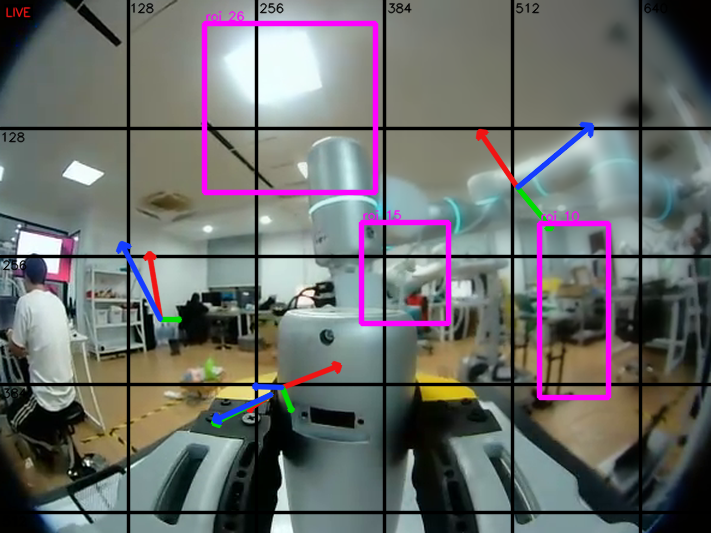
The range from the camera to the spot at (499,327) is 1.87 m.
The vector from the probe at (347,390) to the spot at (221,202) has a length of 4.38 m.
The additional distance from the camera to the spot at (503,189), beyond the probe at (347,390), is 0.49 m.
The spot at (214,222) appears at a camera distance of 4.40 m.
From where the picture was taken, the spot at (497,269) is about 1.75 m away.
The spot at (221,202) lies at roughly 3.70 m from the camera.
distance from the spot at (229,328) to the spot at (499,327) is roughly 4.82 m
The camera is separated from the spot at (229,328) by 4.71 m.
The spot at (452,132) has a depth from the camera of 2.35 m.
